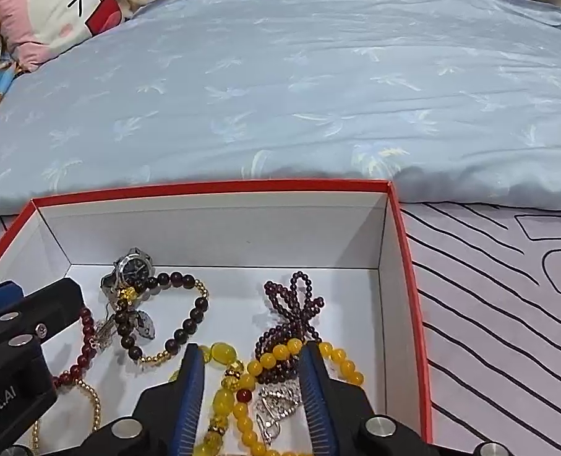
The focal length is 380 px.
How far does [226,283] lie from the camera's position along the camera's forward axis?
23.1 centimetres

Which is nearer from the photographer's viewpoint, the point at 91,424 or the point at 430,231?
the point at 91,424

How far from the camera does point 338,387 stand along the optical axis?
0.305 feet

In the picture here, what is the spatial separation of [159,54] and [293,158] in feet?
1.217

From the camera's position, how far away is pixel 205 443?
0.494ft

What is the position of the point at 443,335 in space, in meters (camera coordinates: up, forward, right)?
(-0.056, 0.188, 0.089)

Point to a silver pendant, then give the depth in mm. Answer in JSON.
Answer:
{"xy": [276, 406], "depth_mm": 169}

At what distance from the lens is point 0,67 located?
551 millimetres

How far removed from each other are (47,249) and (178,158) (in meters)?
0.118

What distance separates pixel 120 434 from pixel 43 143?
0.376m

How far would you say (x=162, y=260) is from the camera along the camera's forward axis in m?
0.241

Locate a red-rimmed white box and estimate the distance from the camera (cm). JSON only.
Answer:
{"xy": [223, 229], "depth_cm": 22.0}

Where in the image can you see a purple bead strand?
(294, 307)

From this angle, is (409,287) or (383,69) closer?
(409,287)

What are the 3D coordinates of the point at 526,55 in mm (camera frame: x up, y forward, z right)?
(275, 465, 386)

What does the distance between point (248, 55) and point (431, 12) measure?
42.7 centimetres

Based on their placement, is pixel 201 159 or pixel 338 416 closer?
pixel 338 416

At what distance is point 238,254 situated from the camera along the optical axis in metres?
0.231

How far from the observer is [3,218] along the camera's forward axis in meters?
0.315

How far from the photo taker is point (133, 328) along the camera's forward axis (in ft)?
0.663
